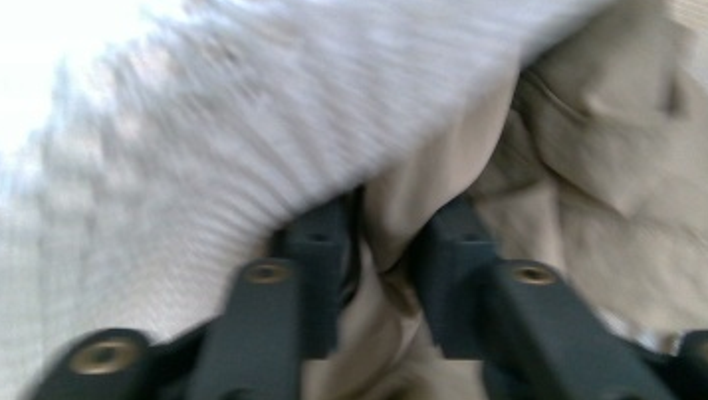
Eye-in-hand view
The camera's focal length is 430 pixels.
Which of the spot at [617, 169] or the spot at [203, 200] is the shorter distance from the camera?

spot at [203, 200]

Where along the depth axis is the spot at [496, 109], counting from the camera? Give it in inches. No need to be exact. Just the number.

4

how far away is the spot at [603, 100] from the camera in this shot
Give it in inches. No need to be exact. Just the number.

5

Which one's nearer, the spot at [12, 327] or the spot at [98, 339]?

spot at [98, 339]

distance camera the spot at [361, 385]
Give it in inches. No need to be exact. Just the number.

4

